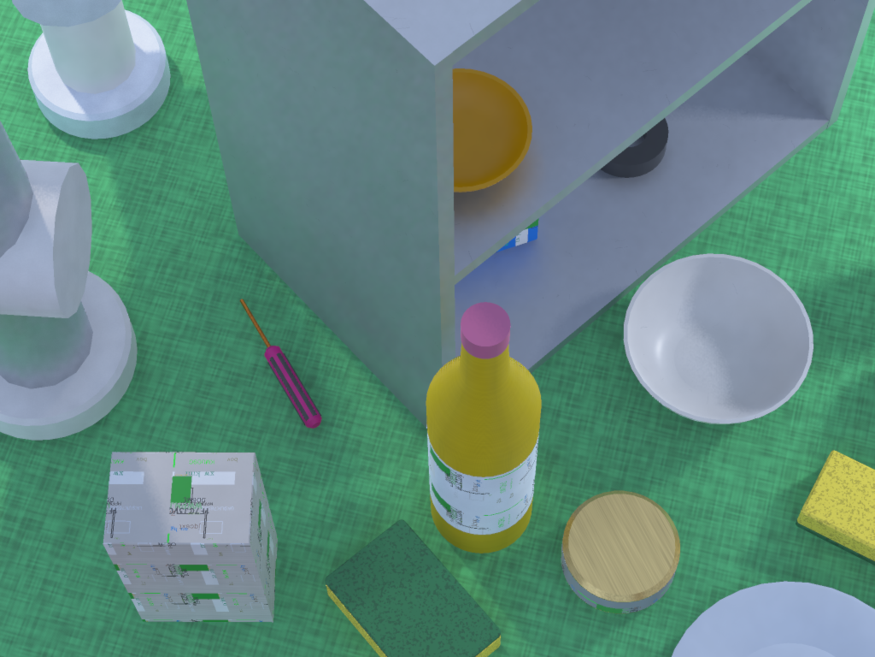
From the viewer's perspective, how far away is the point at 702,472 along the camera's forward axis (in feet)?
4.52

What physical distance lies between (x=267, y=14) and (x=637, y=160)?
46.0 centimetres

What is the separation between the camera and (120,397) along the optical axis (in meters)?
1.41

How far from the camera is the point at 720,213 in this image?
4.833 ft

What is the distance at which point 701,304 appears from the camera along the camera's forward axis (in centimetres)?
143.1

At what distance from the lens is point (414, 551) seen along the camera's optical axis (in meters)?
1.32

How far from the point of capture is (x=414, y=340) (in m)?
1.28

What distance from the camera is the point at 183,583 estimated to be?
1253 mm

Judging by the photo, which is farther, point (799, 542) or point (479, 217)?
point (799, 542)

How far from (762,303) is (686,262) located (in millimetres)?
68

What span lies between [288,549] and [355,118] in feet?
1.31

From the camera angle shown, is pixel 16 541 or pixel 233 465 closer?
pixel 233 465

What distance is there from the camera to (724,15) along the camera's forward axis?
4.111ft

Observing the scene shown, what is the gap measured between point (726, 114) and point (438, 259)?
467 millimetres

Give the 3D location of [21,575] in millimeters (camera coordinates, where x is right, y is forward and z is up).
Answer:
(-307, 1349, -182)

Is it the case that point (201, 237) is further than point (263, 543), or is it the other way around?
point (201, 237)

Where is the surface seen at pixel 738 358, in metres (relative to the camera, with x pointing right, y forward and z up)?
(0.233, 1.417, -0.023)
